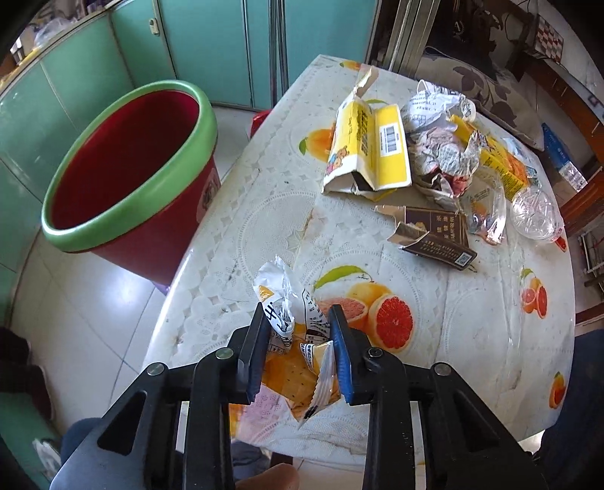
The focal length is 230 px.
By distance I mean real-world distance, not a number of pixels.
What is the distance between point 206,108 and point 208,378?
0.781ft

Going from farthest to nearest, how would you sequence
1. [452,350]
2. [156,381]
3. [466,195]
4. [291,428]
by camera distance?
[466,195] → [452,350] → [291,428] → [156,381]

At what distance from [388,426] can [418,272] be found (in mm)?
145

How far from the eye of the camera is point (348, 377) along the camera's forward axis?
0.072 m

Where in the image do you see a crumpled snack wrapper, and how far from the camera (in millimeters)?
(291, 328), 96 millimeters

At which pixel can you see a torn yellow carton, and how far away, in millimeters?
(368, 151), 173 millimeters

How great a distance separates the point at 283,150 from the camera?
211 millimetres

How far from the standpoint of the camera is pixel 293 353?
0.330 feet

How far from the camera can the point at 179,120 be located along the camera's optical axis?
10.35 inches

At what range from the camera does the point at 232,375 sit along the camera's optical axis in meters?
0.071

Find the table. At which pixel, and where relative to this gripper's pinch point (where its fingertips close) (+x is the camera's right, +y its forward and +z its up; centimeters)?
(472, 339), offset (15.0, 1.4, -4.4)

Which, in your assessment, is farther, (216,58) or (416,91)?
(216,58)

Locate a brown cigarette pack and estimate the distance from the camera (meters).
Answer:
(438,238), 0.142 meters

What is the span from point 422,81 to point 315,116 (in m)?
0.197

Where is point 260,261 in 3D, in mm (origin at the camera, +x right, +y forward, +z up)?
(-27, 167, -9)

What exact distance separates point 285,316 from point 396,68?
507mm

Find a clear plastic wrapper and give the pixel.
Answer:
(485, 211)

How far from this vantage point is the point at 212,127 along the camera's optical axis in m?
0.198

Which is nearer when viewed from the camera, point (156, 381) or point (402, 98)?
point (156, 381)

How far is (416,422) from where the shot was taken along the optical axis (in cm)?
11.3

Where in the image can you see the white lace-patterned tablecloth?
[264,211]

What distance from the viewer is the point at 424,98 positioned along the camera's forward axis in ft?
0.595

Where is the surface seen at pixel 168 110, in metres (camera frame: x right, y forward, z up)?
(-0.182, 0.247, 0.194)
